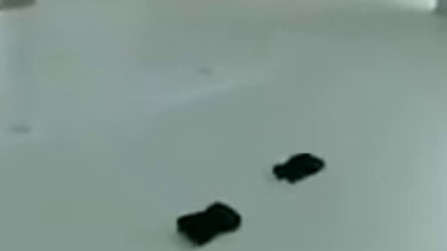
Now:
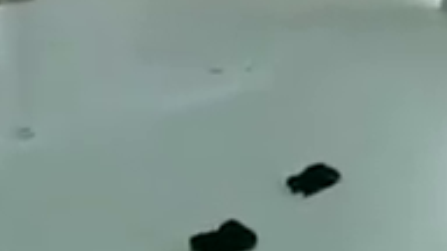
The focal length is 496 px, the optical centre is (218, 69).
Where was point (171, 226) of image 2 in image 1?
[158, 211]
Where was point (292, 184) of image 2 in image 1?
[277, 172]
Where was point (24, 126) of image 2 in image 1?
[20, 124]
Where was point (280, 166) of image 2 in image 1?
[267, 155]
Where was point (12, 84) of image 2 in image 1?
[13, 83]
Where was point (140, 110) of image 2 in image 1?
[136, 106]
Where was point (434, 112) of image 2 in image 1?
[420, 108]
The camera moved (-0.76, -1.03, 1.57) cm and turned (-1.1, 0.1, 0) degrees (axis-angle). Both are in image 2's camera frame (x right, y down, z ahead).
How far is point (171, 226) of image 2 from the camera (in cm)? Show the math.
Match in image 1: (158, 211)
Lens distortion: too large to triangulate
Estimated depth ≈ 25.4 cm
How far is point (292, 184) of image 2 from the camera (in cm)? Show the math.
Match in image 1: (277, 172)
Lens distortion: small
With the camera's turn undone = (277, 172) rotated by (1.1, -0.1, 0) degrees = (276, 162)
Parallax in y = 162 - 184 = -22 px
Pixels from centre = 162 - 69 = 93 px
Depth = (focal length × move down - pixels from centre × move ahead) / parallax = (496 × (-1.03) - 93 × 1.57) / (-22) = (-510.88 - 146.01) / (-22) = -656.89 / (-22) = 29.9 cm
